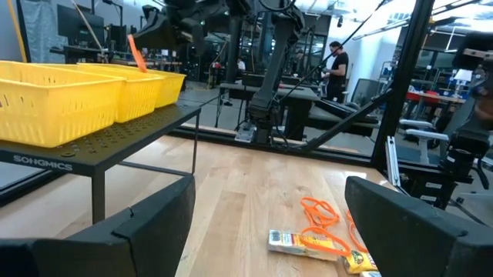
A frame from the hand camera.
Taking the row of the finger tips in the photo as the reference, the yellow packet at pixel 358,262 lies below it.
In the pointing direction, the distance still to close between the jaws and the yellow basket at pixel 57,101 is 101 millimetres.
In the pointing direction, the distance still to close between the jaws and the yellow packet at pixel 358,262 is 157 millimetres.
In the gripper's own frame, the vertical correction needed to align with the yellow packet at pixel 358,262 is 208 millimetres down.
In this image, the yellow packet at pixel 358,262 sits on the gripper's right.
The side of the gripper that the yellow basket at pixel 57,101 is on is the left.
